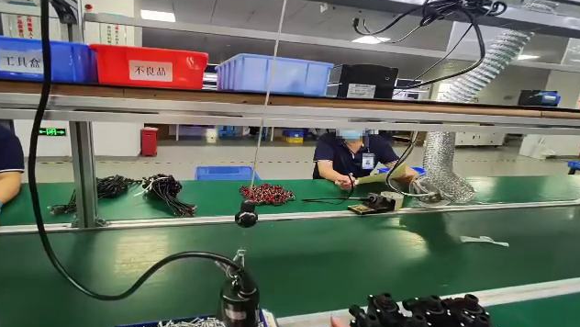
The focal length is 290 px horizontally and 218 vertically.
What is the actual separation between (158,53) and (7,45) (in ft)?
0.522

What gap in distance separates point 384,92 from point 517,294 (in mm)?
653

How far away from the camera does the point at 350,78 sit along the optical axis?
62.0 cm

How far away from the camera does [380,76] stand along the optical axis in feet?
2.046

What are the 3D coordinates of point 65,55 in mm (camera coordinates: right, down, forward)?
(-257, -163, 293)

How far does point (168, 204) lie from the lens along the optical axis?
0.950 metres

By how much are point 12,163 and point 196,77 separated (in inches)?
46.53

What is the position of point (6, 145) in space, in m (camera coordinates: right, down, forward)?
(-1.077, -0.086, 0.989)

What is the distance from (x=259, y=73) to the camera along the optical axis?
35.4 cm

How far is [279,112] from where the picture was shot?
1.320 feet

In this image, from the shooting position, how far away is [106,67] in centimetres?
31.1

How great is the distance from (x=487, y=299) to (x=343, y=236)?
0.367 meters

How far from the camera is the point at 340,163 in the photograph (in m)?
1.673

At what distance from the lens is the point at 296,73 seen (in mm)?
374

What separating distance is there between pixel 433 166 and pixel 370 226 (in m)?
0.334

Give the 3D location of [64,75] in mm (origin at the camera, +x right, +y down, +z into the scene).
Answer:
(-263, -136, 302)

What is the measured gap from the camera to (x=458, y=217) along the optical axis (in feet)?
3.855
